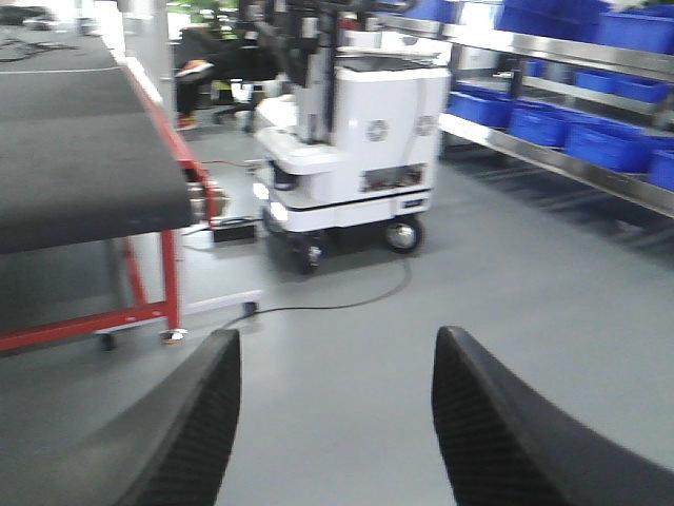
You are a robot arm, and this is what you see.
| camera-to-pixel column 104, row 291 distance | 2.0 m. |
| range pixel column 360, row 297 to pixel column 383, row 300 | 0.1 m. |
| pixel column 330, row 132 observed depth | 2.1 m. |
